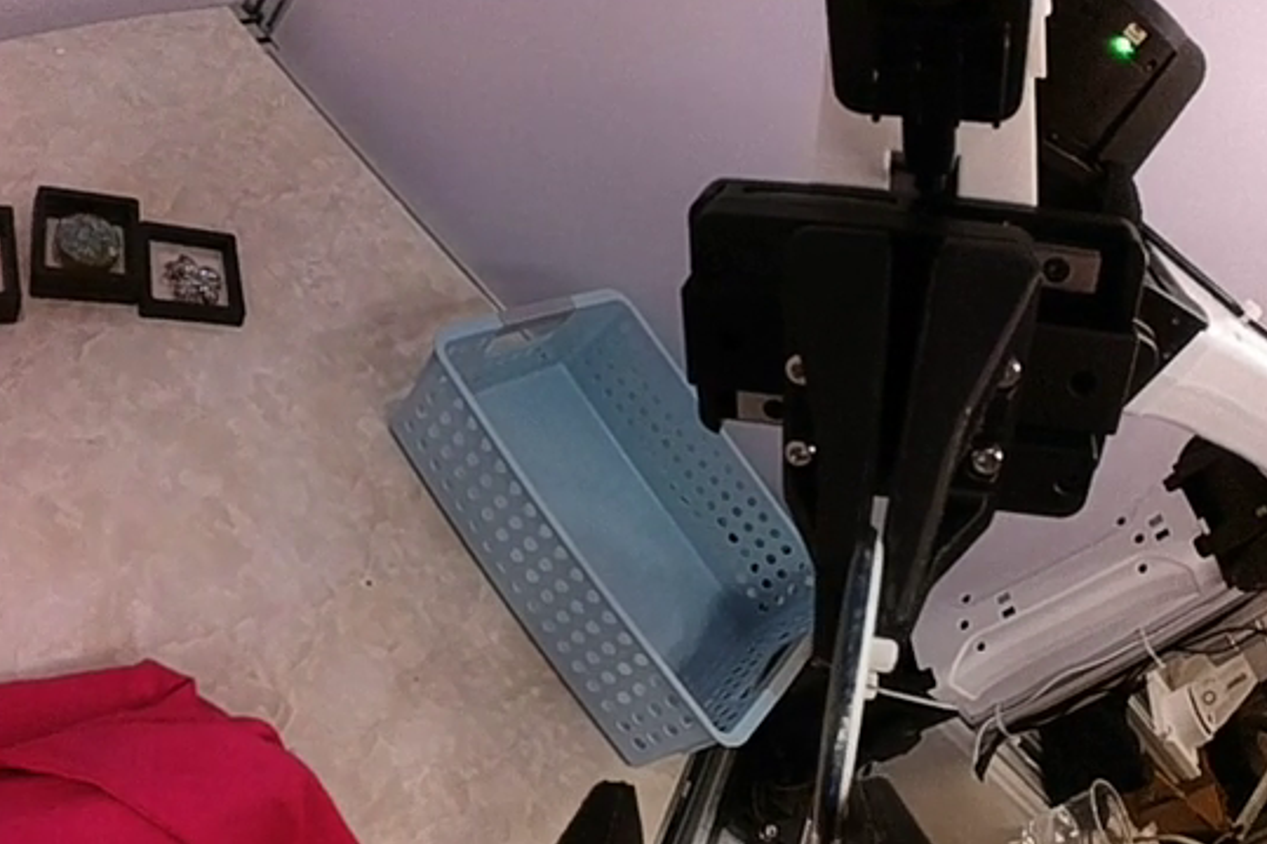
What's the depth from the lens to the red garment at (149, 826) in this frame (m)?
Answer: About 0.204 meters
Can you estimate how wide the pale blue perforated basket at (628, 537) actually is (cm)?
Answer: About 29.3 centimeters
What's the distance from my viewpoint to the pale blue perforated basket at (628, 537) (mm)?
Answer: About 597 millimeters
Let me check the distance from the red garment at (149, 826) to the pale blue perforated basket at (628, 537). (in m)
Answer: About 0.414 meters
